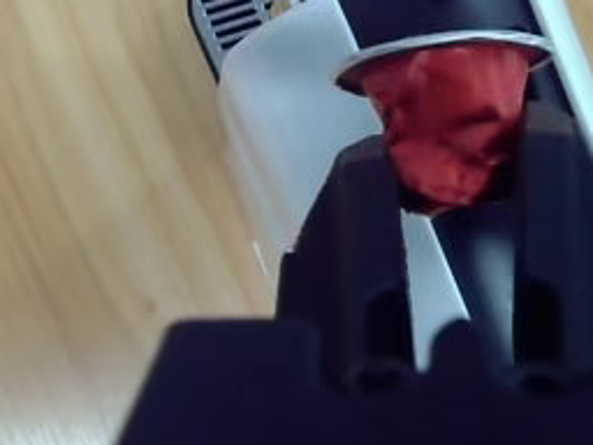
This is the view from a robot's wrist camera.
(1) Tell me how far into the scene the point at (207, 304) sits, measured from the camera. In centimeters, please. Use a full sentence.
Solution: In this image, the depth of the point at (207, 304) is roughly 36.9 centimeters.
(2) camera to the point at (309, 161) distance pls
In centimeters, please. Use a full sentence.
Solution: The point at (309, 161) sits 17.8 centimeters from the camera.
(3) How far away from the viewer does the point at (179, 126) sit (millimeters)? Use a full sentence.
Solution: Measured from the camera, the point at (179, 126) is 363 millimeters away.
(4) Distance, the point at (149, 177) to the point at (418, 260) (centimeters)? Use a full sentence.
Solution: The 3D distance between the point at (149, 177) and the point at (418, 260) comes to 22.9 centimeters.
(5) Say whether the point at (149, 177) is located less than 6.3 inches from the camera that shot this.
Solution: no
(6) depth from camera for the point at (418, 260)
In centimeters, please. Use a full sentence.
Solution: From the lens, the point at (418, 260) is about 15.8 centimeters away.
